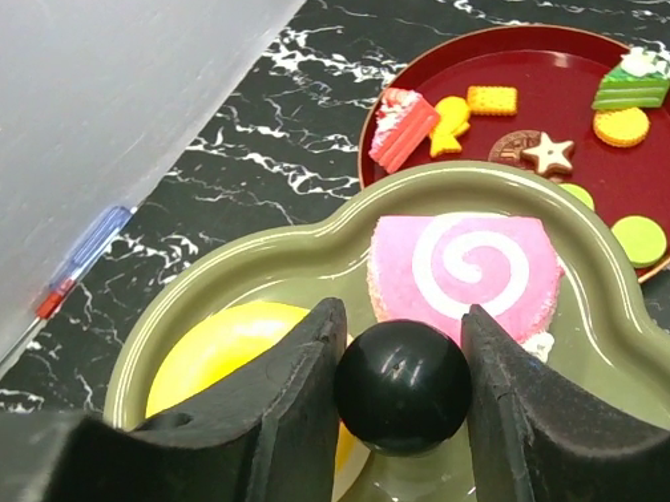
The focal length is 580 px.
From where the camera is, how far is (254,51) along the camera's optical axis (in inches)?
25.07

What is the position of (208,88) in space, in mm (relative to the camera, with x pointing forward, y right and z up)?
(606, -127, 166)

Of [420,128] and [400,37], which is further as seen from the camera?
[400,37]

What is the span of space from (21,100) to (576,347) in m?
0.459

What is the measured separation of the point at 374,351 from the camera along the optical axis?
4.72 inches

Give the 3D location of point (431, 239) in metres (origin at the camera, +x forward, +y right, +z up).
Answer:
(0.174, 0.030, 0.003)

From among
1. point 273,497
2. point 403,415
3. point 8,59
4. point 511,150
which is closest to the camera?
point 273,497

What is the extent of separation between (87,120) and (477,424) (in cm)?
49.6

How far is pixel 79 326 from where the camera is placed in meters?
0.523

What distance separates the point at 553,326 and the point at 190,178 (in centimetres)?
45.7

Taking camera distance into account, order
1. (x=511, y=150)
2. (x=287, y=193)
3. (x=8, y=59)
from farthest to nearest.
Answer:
(x=287, y=193) → (x=511, y=150) → (x=8, y=59)

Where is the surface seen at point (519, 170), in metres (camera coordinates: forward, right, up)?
(0.208, 0.069, 0.030)

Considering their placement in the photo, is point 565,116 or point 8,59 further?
point 565,116

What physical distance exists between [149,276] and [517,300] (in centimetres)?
42.8

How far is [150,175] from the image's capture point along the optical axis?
584mm

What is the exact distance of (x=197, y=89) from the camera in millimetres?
598

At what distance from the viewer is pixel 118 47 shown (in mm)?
522

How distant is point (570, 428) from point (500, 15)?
0.617 meters

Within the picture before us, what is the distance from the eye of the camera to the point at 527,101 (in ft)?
1.743

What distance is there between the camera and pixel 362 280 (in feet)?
0.662

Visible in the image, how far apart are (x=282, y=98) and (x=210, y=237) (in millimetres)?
168

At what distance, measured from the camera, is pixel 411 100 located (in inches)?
19.70

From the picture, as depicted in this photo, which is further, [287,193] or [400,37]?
[400,37]
